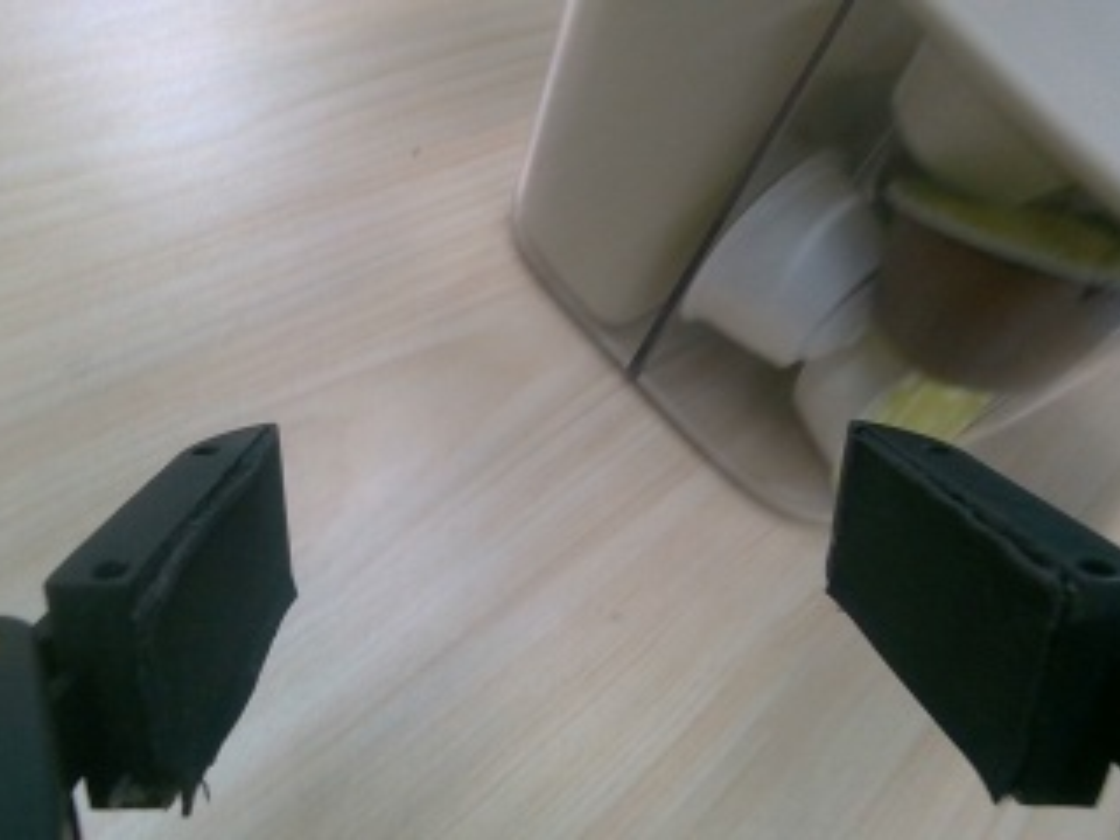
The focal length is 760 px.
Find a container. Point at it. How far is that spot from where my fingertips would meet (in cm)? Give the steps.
Where the fingertips would meet: at (551, 470), depth ≈ 11.4 cm
Container: at (775, 264), depth ≈ 17.3 cm
Ahead = object depth - fingertip depth = 17.3 - 11.4 = 5.9 cm
Right of the fingertips ≈ 5.6 cm
Down from the fingertips ≈ -4.3 cm
Straight-line distance = √(ahead² + right² + down²) = √(5.9² + 5.6² + (-4.3)²) = 9.2 cm
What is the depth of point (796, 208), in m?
0.17
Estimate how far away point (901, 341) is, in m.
0.16
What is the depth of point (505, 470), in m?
0.20
